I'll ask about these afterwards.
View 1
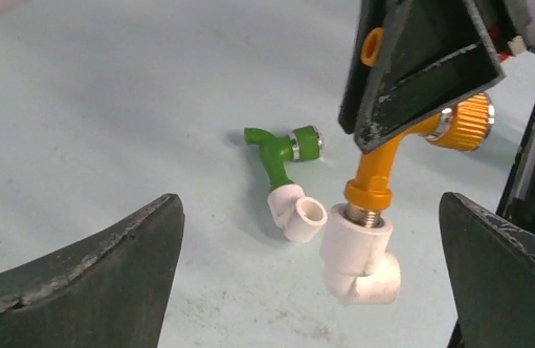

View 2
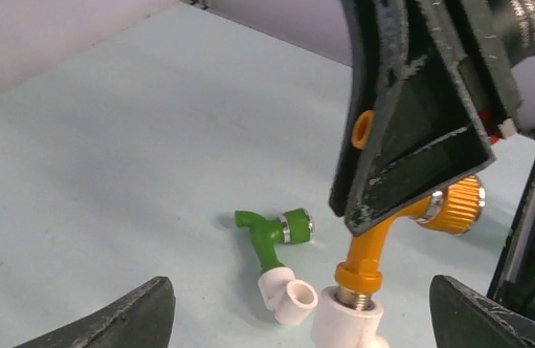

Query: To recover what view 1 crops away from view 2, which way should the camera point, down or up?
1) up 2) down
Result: 1
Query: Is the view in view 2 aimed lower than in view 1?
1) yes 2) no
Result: 2
